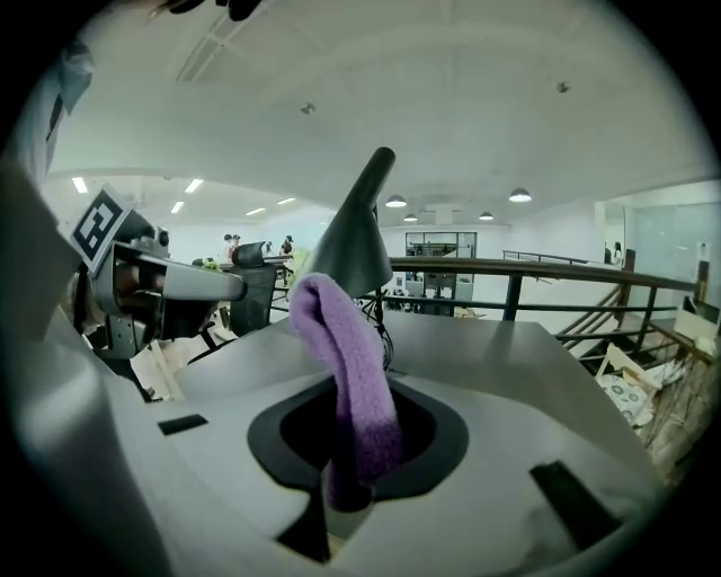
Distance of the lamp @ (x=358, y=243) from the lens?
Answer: Around 8.2 in
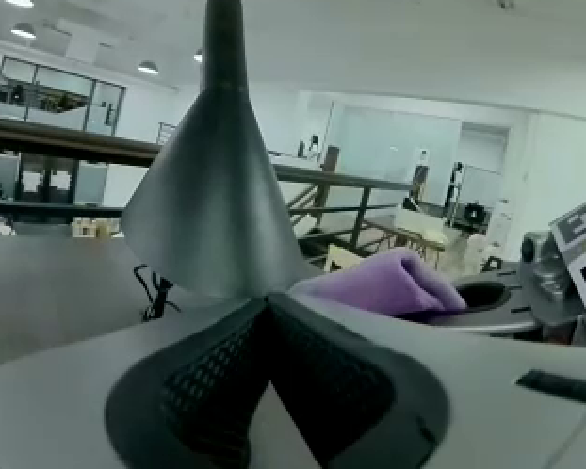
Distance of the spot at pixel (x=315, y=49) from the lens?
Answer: Around 152.3 in
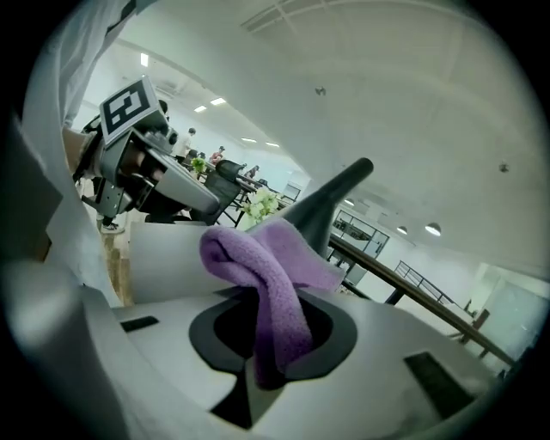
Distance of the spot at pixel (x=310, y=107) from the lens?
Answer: Around 91.8 in
